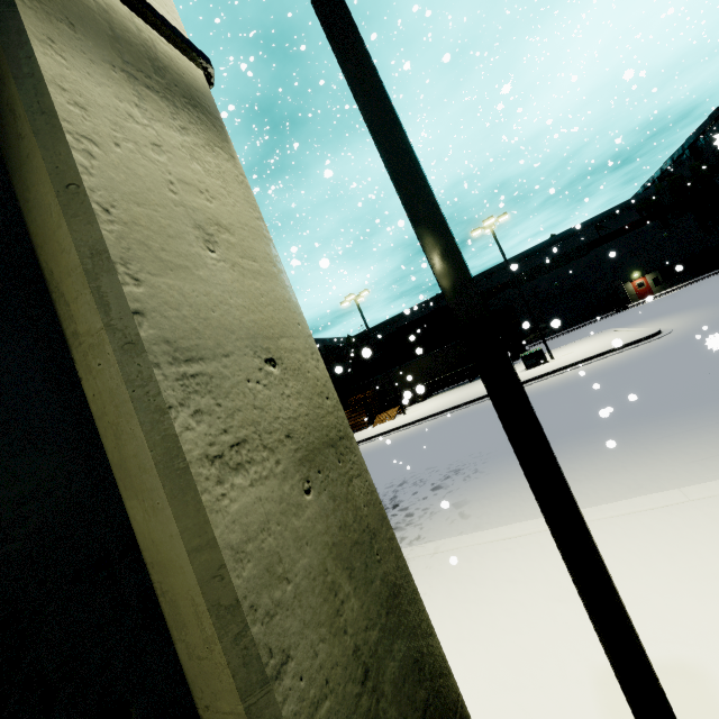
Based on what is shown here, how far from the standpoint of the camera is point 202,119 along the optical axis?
1.70 m

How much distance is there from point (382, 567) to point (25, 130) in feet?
6.14

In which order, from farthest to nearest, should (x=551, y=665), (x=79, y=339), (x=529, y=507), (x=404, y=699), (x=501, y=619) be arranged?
(x=529, y=507) > (x=501, y=619) > (x=551, y=665) > (x=404, y=699) > (x=79, y=339)

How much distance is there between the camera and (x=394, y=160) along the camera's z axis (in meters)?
2.05

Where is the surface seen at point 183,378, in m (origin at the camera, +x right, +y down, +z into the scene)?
(-0.50, 0.05, 1.01)

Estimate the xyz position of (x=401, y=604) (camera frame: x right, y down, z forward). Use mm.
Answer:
(176, 1028, 1505)

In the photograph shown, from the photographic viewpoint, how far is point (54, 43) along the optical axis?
1.10m

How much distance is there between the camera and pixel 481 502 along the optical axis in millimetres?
7766

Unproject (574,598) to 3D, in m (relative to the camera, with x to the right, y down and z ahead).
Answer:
(2.34, 2.59, 3.90)

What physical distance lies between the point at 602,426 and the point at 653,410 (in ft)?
3.78

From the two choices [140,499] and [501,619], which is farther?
[501,619]

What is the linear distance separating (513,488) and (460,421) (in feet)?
31.6

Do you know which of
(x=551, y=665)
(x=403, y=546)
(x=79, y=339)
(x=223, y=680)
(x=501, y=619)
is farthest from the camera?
(x=403, y=546)

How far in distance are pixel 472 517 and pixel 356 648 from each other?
6910 mm

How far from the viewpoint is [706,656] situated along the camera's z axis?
280 cm

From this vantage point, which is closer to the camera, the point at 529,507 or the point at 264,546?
the point at 264,546

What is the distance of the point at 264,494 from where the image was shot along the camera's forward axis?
1.10 meters

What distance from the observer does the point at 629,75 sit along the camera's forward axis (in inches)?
250

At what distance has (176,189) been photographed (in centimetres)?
132

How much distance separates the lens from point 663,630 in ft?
10.3

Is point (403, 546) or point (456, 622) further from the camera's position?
point (403, 546)

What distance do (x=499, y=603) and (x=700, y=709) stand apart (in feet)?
6.44

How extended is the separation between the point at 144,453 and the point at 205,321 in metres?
0.45
